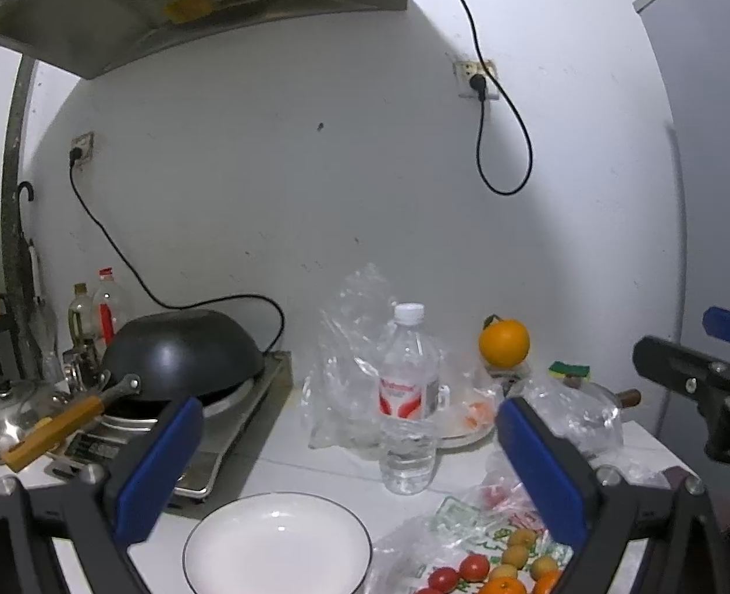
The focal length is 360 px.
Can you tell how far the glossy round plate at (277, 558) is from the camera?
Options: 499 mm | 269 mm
269 mm
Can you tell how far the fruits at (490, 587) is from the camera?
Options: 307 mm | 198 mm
198 mm
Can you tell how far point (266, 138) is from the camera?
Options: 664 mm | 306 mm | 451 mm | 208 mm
664 mm
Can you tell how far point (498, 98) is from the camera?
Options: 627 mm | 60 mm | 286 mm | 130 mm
627 mm
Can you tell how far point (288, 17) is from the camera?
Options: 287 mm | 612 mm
612 mm
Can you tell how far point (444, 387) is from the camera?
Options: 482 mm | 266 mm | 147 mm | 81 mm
482 mm
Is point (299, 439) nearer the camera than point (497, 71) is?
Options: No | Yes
Yes
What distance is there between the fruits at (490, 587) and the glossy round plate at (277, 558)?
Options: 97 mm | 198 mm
198 mm
